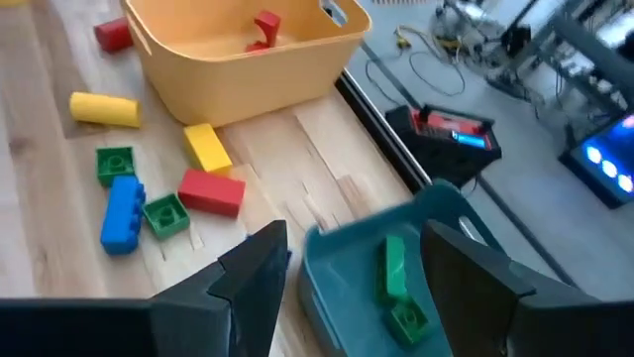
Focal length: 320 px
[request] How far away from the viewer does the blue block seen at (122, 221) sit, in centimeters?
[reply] About 26.8 centimeters
